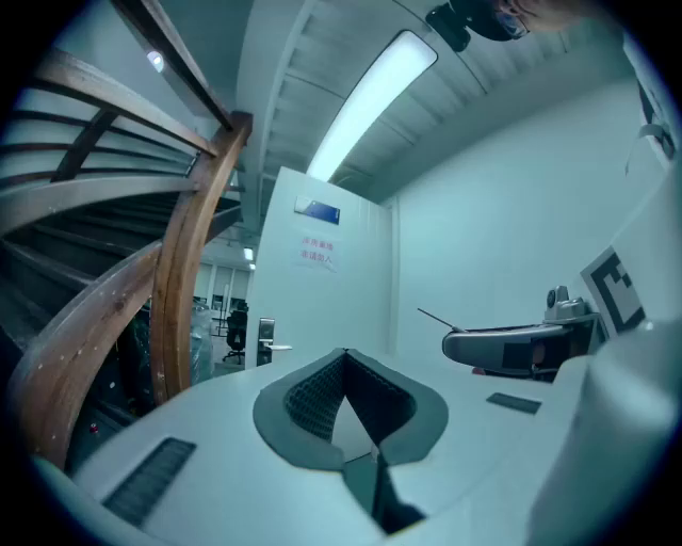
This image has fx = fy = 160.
From the lens, the surface at (x=227, y=309) is about 359.3 cm away.
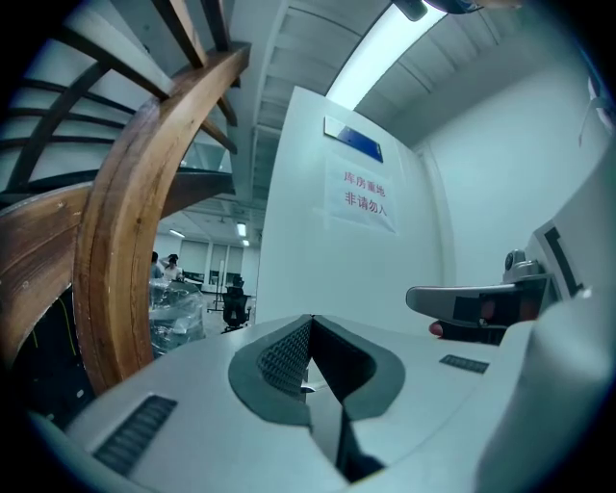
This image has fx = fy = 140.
From the lens, the surface at (x=359, y=176) is about 44.6 cm away.
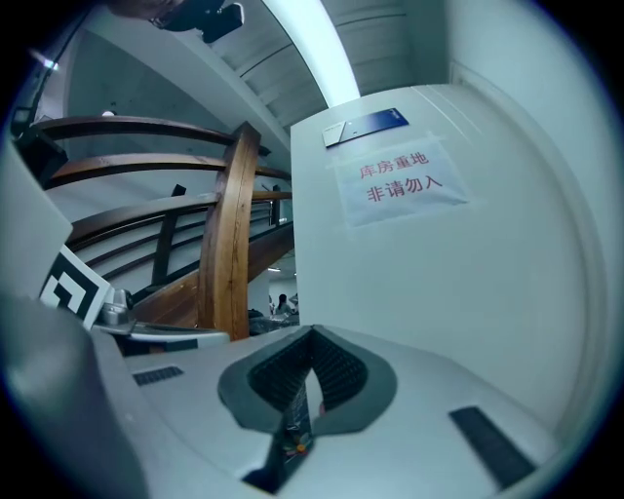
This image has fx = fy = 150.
From the lens, the surface at (x=262, y=172) is about 88.9 cm away.
